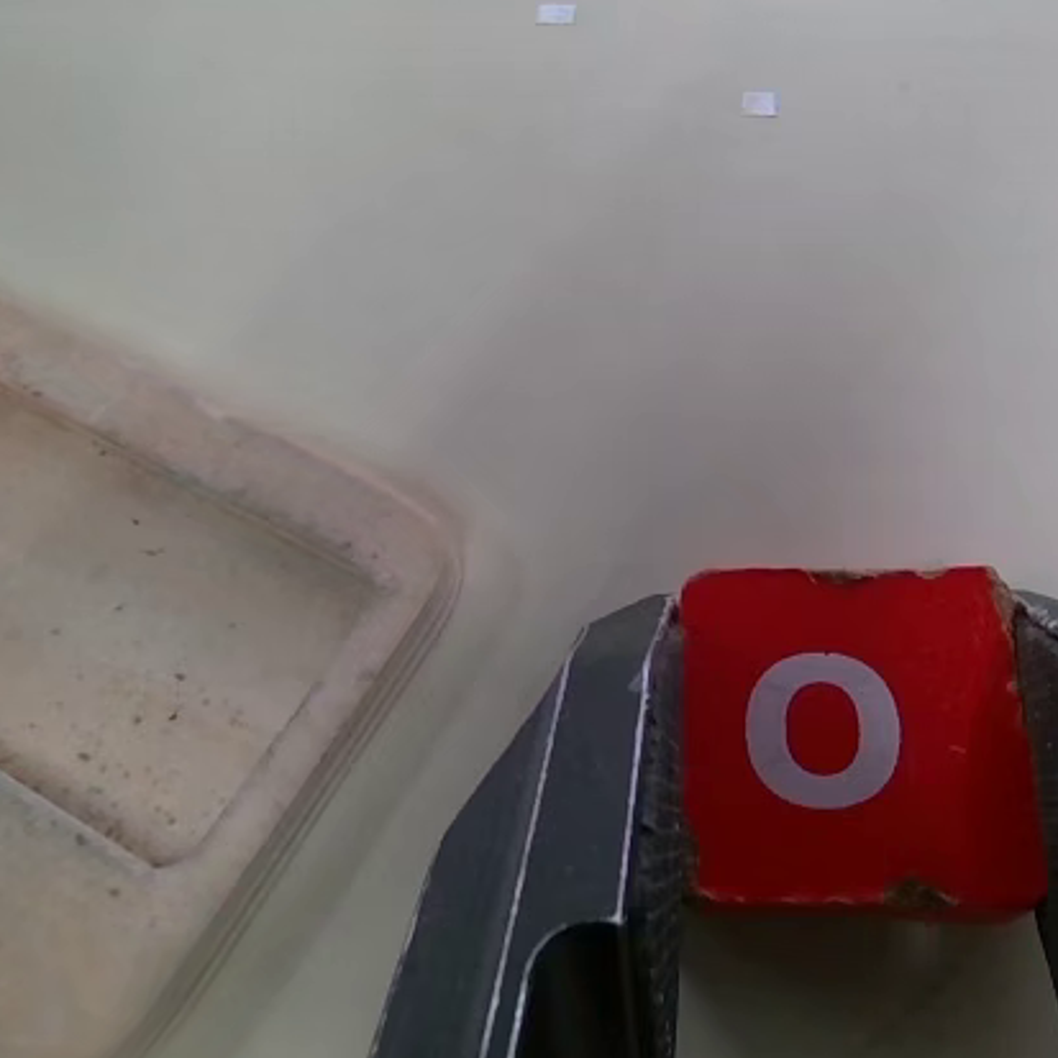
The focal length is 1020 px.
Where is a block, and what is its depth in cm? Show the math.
Pixel: (859, 756)
Opposite edges: (859, 575), (866, 905)
Apparent size = sqrt((866 - 859)^2 + (905 - 575)^2) = 330 px
Physical size ≈ 3.2 cm
Depth = focal length * physical size / apparent size = 1020 * 3.2 / 330 = 9.9 cm
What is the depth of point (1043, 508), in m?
0.107
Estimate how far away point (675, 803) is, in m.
0.088
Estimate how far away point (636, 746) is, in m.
0.076
